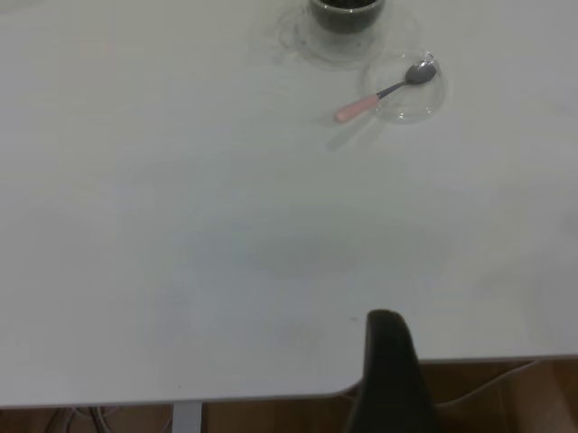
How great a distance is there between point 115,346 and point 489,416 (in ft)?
3.581

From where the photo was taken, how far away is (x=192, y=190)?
1.732ft

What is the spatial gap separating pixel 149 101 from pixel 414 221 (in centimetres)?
29.5

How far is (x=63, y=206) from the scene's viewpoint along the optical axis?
20.56 inches

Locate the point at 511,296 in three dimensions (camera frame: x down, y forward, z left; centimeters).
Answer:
(6.3, 47.8, -18.6)

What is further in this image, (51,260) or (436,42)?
(436,42)

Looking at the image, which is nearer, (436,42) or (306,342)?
(306,342)

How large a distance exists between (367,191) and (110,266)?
0.244m

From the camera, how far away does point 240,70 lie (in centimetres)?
59.0

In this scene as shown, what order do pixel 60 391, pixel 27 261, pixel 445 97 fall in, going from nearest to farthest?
pixel 60 391 < pixel 27 261 < pixel 445 97

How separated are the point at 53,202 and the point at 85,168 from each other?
1.74 inches

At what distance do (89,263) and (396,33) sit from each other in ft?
1.301

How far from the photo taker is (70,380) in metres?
0.454

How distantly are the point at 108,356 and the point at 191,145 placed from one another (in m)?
0.214

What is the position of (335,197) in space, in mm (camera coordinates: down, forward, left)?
(-25, 523, -38)

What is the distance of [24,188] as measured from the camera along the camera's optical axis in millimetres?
531

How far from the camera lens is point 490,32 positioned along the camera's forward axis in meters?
0.605

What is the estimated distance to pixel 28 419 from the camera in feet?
4.427

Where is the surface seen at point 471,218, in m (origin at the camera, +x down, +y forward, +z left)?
(-0.004, 0.511, -0.162)

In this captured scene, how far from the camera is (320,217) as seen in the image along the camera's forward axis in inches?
20.22

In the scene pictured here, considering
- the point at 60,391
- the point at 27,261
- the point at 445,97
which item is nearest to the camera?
the point at 60,391

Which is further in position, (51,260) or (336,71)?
(336,71)

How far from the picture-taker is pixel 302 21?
619mm
